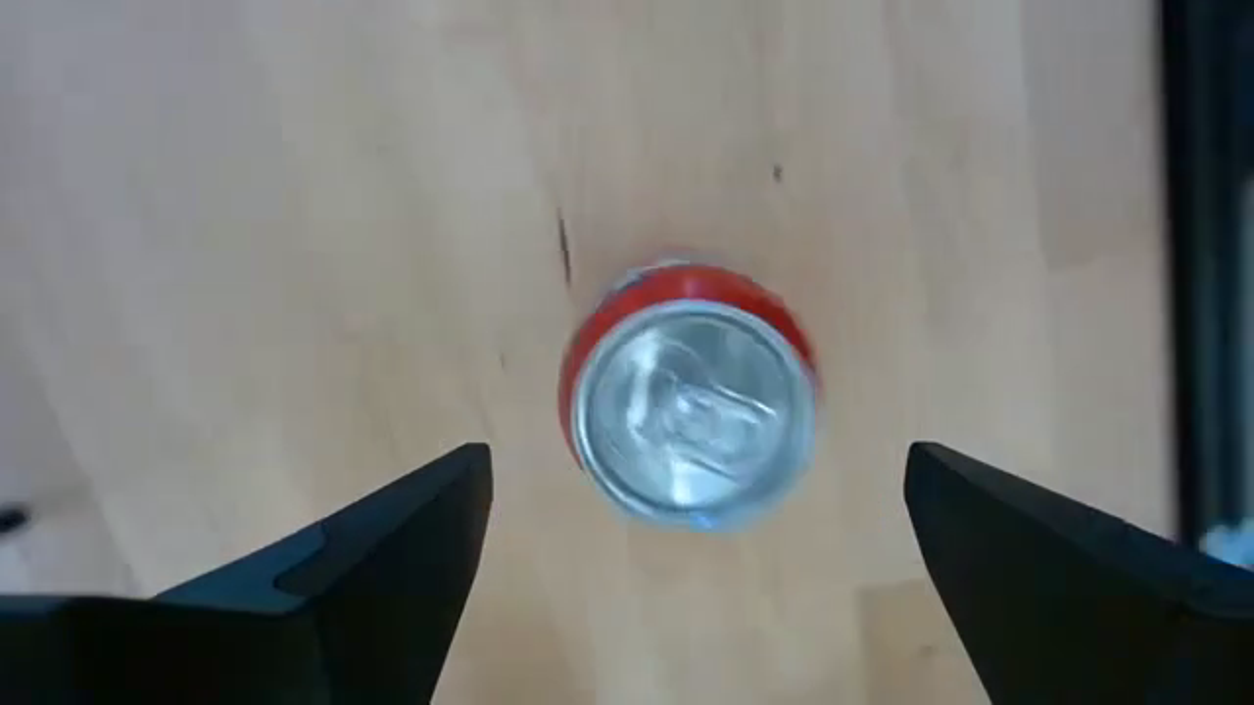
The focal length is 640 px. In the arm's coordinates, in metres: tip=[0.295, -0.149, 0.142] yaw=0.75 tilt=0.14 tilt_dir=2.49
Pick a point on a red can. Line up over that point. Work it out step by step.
Red can: pixel (688, 392)
Spot straight below the gripper: (682, 415)
Offset right in the picture ~ 0.001 m
Offset up in the picture ~ 0.006 m
Picture right, in the arm's axes = (cos(yaw), sin(yaw)) = (cos(0.75), sin(0.75)) = (0.732, 0.682)
Picture up, in the arm's axes = (-sin(yaw), cos(yaw)) = (-0.682, 0.732)
Move = offset right * picture right + offset up * picture up = 0.001 * (0.732, 0.682) + 0.006 * (-0.682, 0.732) = (-0.003, 0.005) m
Target = tip + move = (0.295, -0.149) + (-0.003, 0.005) = (0.292, -0.144) m
Distance to move = sqrt((-0.003)**2 + 0.005**2) = 0.006 m
Lined up already (within 0.02 m)? 0.006 < 0.02, so yes
